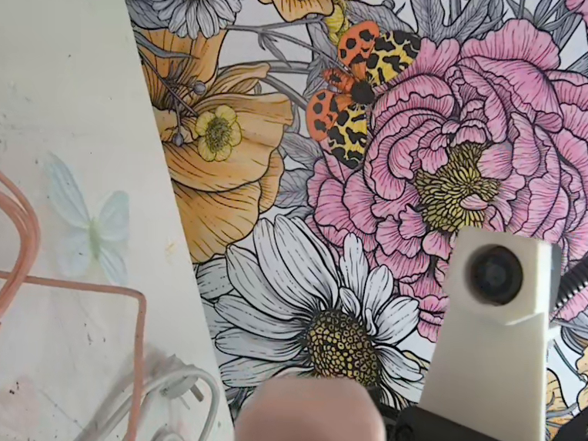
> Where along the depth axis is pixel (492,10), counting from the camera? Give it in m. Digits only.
0.562
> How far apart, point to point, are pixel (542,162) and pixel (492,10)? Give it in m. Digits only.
0.165
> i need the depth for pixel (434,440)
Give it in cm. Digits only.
18.8
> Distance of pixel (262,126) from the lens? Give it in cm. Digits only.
62.1
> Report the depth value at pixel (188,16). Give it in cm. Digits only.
62.4
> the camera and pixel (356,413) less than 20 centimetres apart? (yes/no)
yes
